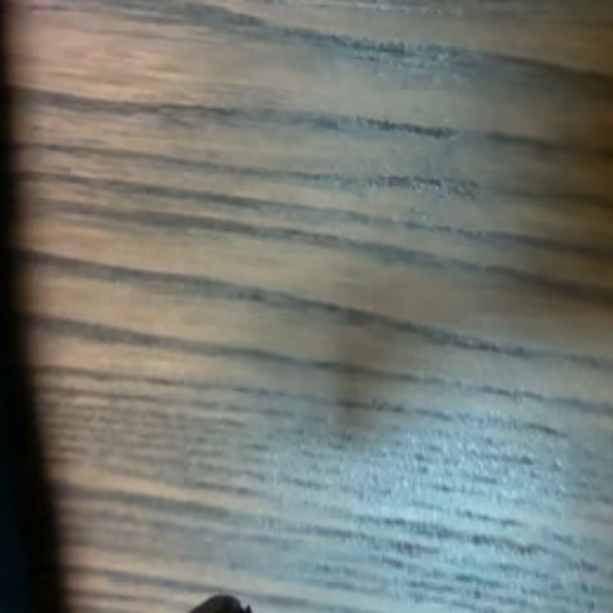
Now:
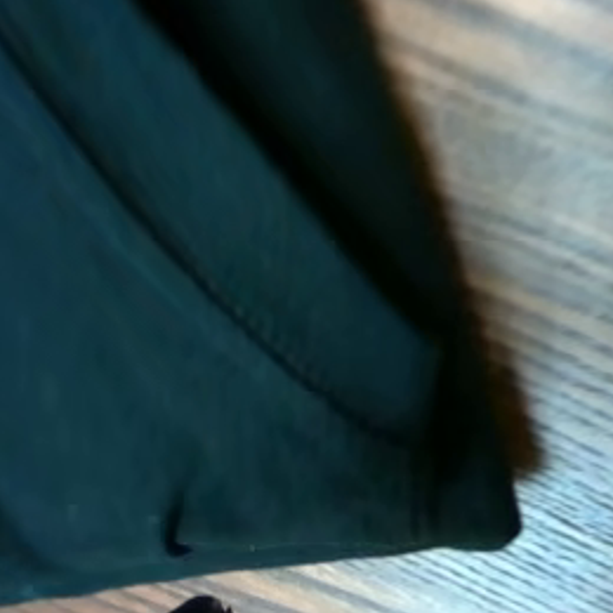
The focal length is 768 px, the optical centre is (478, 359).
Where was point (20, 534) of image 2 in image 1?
out of view
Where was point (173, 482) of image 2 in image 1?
out of view
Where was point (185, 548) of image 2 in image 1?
out of view
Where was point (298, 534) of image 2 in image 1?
out of view
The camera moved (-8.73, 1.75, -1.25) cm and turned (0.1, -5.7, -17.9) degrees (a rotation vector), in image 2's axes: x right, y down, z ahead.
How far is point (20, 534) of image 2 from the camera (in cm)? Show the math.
Match in image 1: out of view, so can't triangulate
Depth by eye: about 21.1 cm
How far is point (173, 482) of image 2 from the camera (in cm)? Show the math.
Match in image 1: out of view, so can't triangulate
Depth by eye: about 18.7 cm
